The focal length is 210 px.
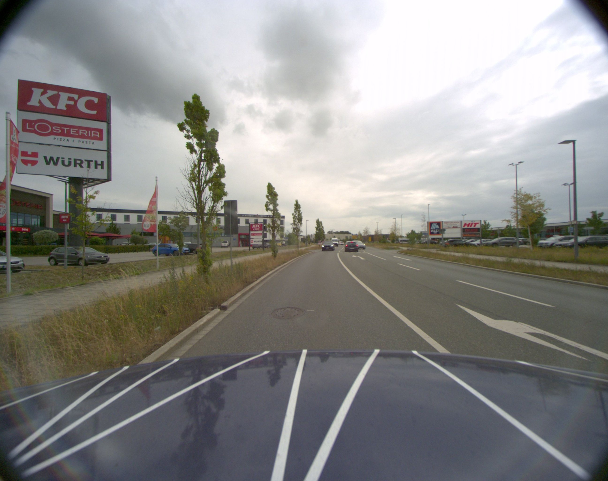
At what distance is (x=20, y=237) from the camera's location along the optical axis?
27.8 metres

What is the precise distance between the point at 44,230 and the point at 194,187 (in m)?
39.3

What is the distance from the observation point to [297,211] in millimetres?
28987

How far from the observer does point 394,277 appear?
29.5 ft

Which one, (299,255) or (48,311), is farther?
(299,255)

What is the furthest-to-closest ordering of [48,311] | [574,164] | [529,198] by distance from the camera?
[529,198], [574,164], [48,311]

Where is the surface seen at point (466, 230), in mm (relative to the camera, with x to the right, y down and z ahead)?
(26408, -2060, 35000)

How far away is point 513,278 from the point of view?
9170mm

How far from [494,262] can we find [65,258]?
28.2 meters

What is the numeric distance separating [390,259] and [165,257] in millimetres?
23860

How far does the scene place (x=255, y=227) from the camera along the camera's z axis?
3310 centimetres

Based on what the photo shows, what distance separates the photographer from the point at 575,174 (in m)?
12.4

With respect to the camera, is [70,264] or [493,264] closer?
[493,264]

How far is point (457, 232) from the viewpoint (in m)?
35.3

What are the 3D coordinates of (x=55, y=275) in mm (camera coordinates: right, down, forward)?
(-15165, 1969, 12984)

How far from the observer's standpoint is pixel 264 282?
29.2 ft

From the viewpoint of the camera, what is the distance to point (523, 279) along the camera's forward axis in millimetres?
8875

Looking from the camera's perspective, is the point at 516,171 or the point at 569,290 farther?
the point at 516,171

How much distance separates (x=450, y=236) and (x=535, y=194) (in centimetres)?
1935

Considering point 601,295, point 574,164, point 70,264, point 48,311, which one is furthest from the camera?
point 70,264

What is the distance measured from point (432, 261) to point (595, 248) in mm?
15208

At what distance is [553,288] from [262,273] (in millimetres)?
10920

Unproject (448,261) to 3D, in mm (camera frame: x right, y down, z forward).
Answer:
(10366, 1328, 15431)
